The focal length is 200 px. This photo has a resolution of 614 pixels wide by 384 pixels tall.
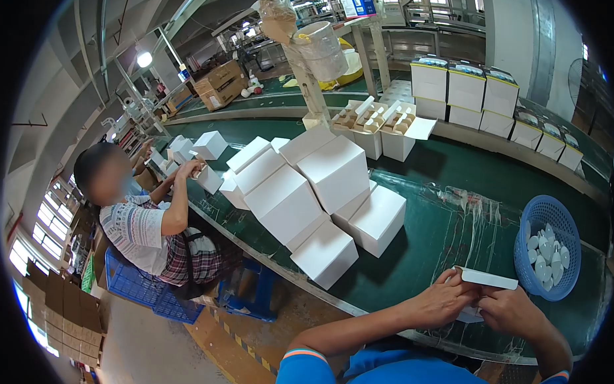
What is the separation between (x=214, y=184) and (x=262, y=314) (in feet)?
2.804

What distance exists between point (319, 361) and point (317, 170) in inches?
13.42

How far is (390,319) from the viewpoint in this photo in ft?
0.836

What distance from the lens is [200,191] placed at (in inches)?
35.66

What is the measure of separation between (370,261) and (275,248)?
0.927 ft

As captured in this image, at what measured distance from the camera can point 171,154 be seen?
3.538ft

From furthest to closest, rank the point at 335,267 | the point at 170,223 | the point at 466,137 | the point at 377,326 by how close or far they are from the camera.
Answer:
the point at 466,137 > the point at 170,223 > the point at 335,267 > the point at 377,326

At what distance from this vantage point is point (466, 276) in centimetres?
21.5

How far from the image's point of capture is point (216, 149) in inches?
42.13

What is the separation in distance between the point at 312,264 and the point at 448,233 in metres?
0.357

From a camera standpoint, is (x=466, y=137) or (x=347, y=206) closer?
(x=347, y=206)

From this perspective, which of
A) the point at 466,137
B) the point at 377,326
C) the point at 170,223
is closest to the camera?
the point at 377,326

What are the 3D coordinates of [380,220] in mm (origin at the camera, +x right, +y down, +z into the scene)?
(153, 59, 401)

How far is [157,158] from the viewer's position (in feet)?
4.584

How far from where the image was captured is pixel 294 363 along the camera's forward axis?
0.767 feet

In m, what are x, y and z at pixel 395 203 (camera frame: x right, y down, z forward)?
(0.192, 0.023, 0.410)

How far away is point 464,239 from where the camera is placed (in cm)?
39.8

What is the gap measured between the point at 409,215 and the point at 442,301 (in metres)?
0.294

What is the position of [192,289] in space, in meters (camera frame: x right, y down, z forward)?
(-0.528, 0.442, 0.745)

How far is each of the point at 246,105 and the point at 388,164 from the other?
1513 mm

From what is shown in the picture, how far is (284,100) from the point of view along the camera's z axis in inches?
49.90

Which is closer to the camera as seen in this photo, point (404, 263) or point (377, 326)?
point (377, 326)

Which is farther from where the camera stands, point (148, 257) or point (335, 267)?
point (148, 257)
